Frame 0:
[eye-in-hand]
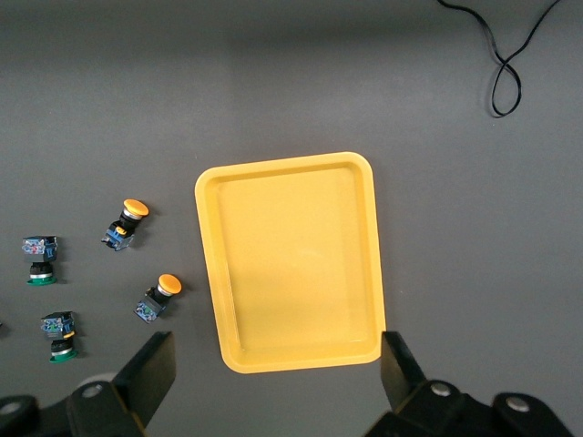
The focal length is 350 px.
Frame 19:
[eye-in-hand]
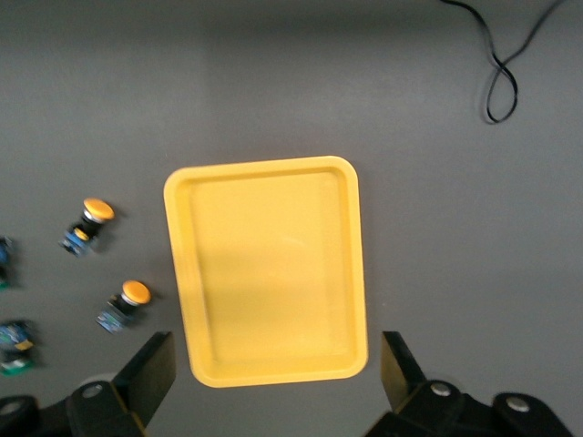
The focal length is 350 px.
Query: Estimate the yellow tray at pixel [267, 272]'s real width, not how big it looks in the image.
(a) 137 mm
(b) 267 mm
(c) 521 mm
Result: b
